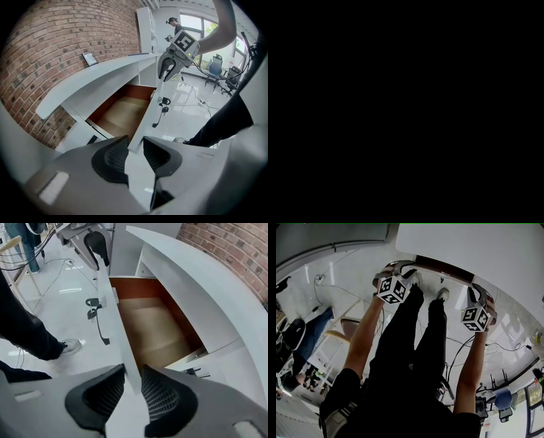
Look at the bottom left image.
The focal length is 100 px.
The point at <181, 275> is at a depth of 145 mm.
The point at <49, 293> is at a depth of 814 mm.
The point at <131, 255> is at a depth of 542 mm.
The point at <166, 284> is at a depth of 188 mm.
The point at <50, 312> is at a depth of 734 mm.
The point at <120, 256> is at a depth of 526 mm.
